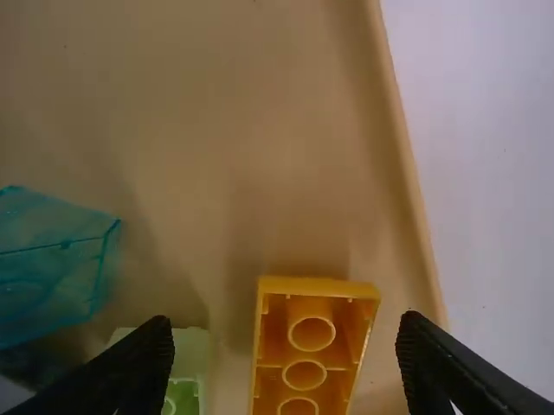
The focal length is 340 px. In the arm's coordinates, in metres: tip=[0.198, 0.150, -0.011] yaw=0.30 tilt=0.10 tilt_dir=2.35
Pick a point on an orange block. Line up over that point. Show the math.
Orange block: pixel (307, 367)
Spot straight below the gripper: (286, 333)
Error right in the picture ≈ 0.006 m
Error up in the picture ≈ -0.014 m
Picture right, in the arm's axes = (cos(yaw), sin(yaw)) = (cos(0.30), sin(0.30)) = (0.955, 0.296)
Picture up, in the arm's axes = (-sin(yaw), cos(yaw)) = (-0.296, 0.955)
Move = error right × picture right + error up × picture up = 0.006 × (0.955, 0.296) + (-0.014) × (-0.296, 0.955) = (0.010, -0.012) m
Target = tip + move = (0.198, 0.150) + (0.010, -0.012) = (0.208, 0.138) m
Distance to move = √(0.010² + (-0.012)²) = 0.016 m
Lined up already (within 0.02 m)? 0.016 < 0.02, so yes
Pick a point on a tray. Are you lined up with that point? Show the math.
Tray: pixel (278, 155)
Spot straight below the gripper: (286, 333)
Error right in the picture ≈ -0.002 m
Error up in the picture ≈ 0.047 m
Picture right, in the arm's axes = (cos(yaw), sin(yaw)) = (cos(0.30), sin(0.30)) = (0.955, 0.296)
Picture up, in the arm's axes = (-sin(yaw), cos(yaw)) = (-0.296, 0.955)
Move = error right × picture right + error up × picture up = -0.002 × (0.955, 0.296) + 0.047 × (-0.296, 0.955) = (-0.016, 0.044) m
Target = tip + move = (0.198, 0.150) + (-0.016, 0.044) = (0.182, 0.194) m
Distance to move = √((-0.016)² + 0.044²) = 0.047 m
Lined up (within 0.02 m)? 0.047 ≥ 0.02, so no
